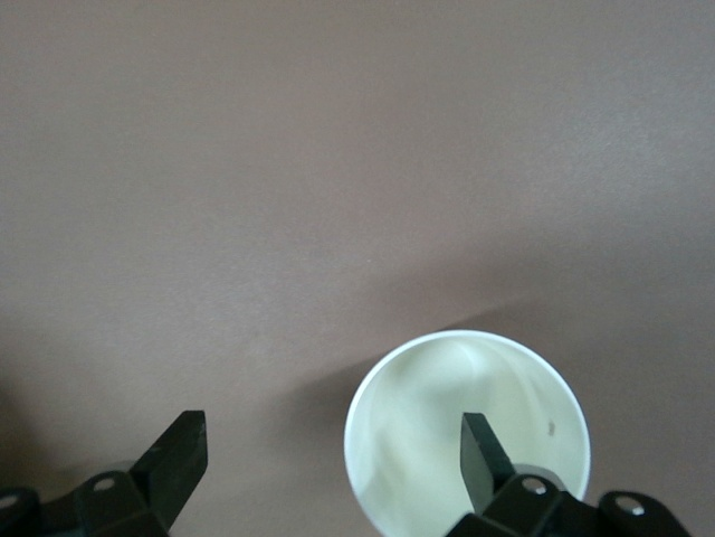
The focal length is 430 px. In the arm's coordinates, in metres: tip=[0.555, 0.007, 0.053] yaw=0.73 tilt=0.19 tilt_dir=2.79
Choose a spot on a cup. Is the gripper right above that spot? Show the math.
Cup: pixel (403, 424)
Going straight down, the gripper lands at: (352, 402)
Gap right in the picture ≈ 0.027 m
Gap up in the picture ≈ -0.009 m
Picture right, in the arm's axes = (cos(yaw), sin(yaw)) = (cos(0.73), sin(0.73)) = (0.745, 0.667)
Picture up, in the arm's axes = (-sin(yaw), cos(yaw)) = (-0.667, 0.745)
Move = gap right × picture right + gap up × picture up = 0.027 × (0.745, 0.667) + (-0.009) × (-0.667, 0.745) = (0.026, 0.011) m
Target = tip + move = (0.555, 0.007) + (0.026, 0.011) = (0.581, 0.018) m
Distance to move = √(0.026² + 0.011²) = 0.028 m
Lined up (within 0.02 m)? 0.028 ≥ 0.02, so no
